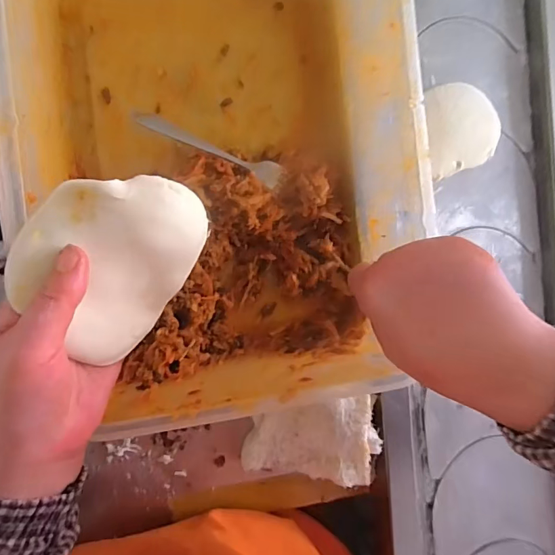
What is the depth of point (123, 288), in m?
0.220
